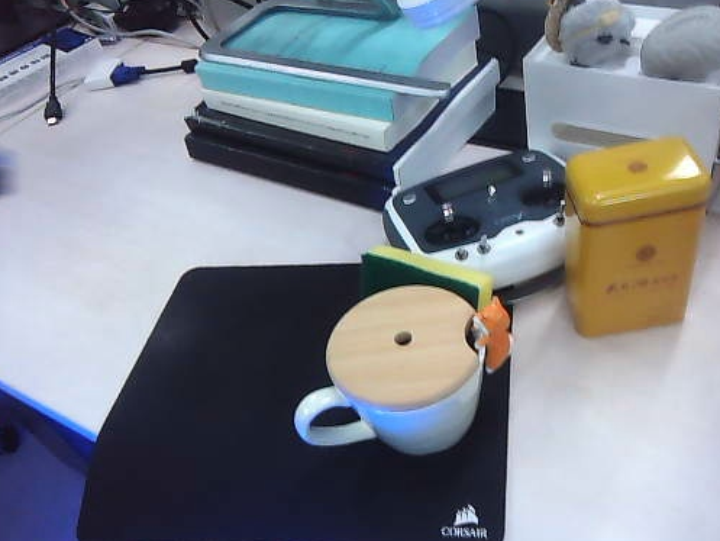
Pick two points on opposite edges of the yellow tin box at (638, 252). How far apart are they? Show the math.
Actual size ≈ 14.4 cm
Endpoints: (638, 141), (638, 329)
Size in pixels = 329 - 141 = 188 px
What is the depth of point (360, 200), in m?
0.671
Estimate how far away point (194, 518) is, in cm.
46.0
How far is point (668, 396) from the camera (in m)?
0.473
